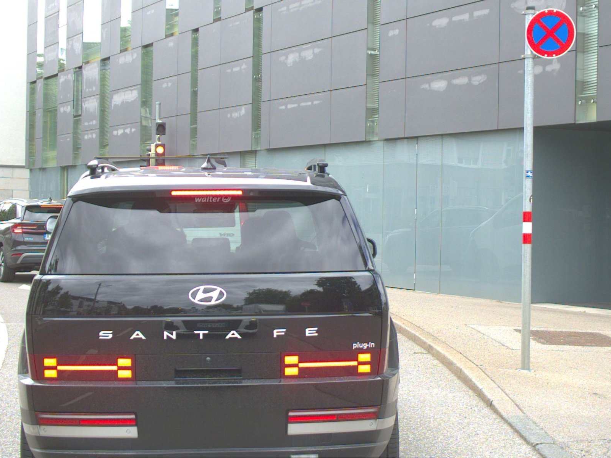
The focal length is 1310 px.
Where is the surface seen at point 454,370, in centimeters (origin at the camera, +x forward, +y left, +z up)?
(1199, -136, -128)

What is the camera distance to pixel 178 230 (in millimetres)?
7954

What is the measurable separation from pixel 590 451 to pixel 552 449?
0.74 ft

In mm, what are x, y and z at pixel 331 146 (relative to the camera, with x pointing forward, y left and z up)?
(27201, -538, 1706)

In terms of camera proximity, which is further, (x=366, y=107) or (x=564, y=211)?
(x=366, y=107)

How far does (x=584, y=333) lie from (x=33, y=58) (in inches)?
1727

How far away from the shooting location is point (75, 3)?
149 feet

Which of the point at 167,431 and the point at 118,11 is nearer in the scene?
the point at 167,431

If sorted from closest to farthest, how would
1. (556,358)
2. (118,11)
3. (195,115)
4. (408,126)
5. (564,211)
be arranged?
(556,358)
(564,211)
(408,126)
(195,115)
(118,11)

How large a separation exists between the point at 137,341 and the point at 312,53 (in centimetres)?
2233

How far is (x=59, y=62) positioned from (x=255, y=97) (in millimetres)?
18160

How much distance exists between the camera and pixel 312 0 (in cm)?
2771

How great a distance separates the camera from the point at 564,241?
20.8 meters

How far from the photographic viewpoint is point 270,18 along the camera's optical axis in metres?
30.0

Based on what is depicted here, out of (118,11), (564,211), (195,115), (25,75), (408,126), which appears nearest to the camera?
(564,211)

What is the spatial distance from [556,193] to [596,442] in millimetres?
12737

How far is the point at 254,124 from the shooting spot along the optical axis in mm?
30376

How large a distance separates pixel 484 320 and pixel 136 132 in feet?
77.5

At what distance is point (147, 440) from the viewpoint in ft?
18.9

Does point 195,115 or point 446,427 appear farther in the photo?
point 195,115

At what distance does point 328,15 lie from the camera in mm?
27025

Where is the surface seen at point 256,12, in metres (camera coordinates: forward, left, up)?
(30.51, 1.15, 5.02)

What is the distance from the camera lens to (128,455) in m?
5.71
